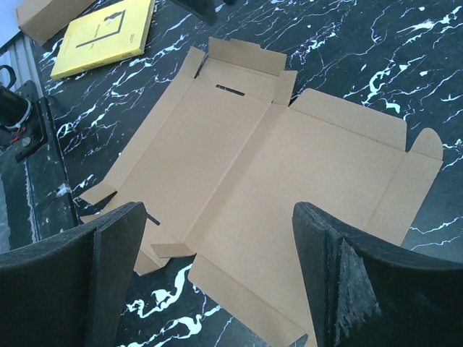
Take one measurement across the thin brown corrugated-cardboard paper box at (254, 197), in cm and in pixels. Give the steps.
Actual size ≈ 25.5 cm
Opposite edges: (198, 286), (322, 93)
Apparent size = sqrt((322 - 198)^2 + (286 - 93)^2) = 229 px
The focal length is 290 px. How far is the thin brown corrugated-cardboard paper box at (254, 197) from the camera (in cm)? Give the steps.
Depth = focal length * actual size / apparent size = 290 * 25.5 / 229 = 32.3 cm
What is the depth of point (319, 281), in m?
0.111
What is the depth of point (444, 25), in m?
0.304
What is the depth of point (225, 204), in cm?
32.2
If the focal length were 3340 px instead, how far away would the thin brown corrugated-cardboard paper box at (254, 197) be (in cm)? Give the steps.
Depth = focal length * actual size / apparent size = 3340 * 25.5 / 229 = 371.9 cm
